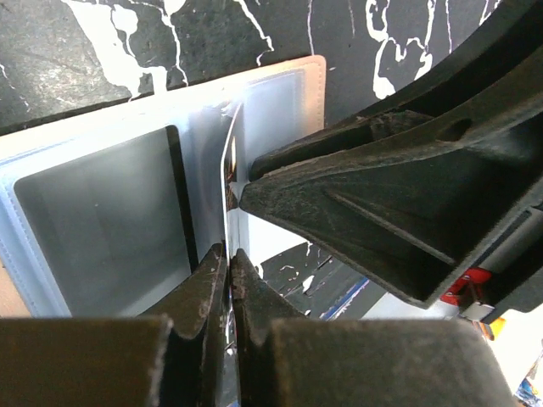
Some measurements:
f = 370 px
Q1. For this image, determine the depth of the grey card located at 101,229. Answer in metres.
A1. approx. 0.127 metres

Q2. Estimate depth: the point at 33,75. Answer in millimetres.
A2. approx. 95 millimetres

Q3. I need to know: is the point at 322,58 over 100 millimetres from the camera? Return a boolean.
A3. true

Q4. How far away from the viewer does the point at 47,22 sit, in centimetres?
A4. approx. 9.2 centimetres

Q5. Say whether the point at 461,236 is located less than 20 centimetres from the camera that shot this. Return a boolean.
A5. true

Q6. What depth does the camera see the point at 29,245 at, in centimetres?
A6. approx. 11.0 centimetres

